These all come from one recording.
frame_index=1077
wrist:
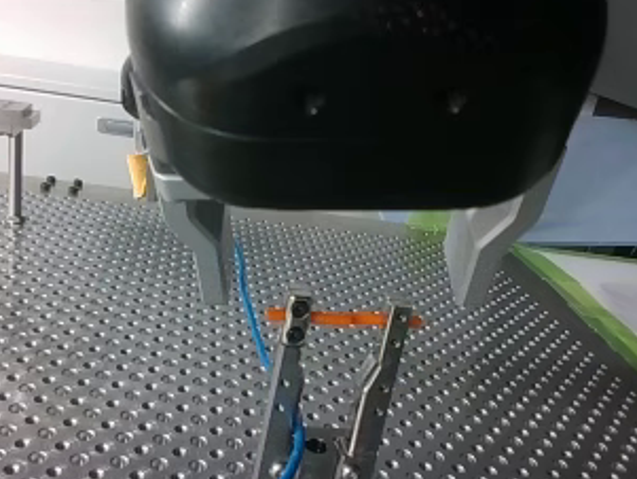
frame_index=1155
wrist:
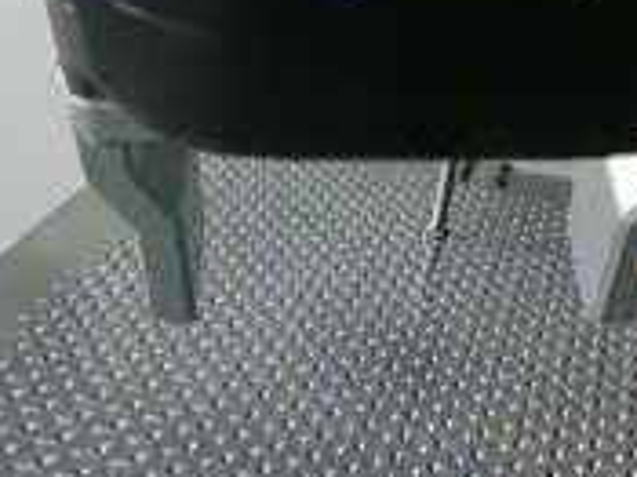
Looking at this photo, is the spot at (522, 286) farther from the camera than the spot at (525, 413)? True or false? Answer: True
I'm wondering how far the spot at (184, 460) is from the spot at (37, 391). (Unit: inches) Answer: Approx. 3.7 inches
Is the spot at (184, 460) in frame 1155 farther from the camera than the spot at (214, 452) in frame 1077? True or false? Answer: True
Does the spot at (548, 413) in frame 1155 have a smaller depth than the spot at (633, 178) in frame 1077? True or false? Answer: True
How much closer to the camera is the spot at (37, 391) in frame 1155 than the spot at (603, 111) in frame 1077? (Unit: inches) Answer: 32.1 inches
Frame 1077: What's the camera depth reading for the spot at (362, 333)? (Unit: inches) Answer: Approx. 20.3 inches
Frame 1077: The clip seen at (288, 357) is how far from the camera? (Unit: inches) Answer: Approx. 6.0 inches
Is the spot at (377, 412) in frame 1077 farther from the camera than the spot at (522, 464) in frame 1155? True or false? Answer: False
